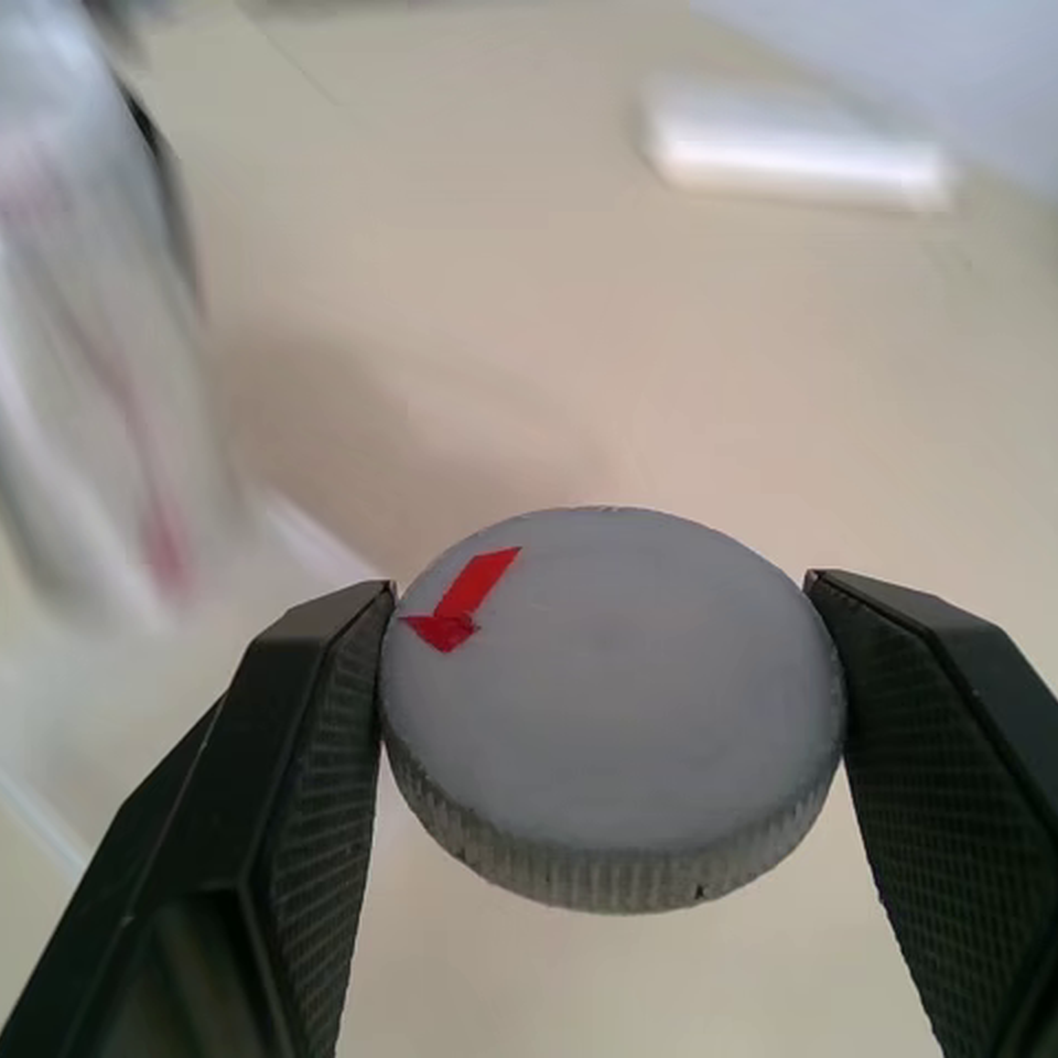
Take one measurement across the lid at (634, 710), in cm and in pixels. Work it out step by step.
Real size ≈ 4.6 cm
Opposite edges: (382, 710), (845, 710)
Size in pixels = 845 − 382 = 463 px
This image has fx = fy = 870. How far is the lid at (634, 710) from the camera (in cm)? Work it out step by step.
Distance = focal length × real size / size in pixels = 870 × 4.6 / 463 = 8.6 cm
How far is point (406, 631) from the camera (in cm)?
9.2
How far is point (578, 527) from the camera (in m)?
0.104
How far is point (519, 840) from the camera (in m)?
0.074
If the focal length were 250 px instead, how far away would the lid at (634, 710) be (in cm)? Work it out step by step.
Distance = focal length × real size / size in pixels = 250 × 4.6 / 463 = 2.5 cm
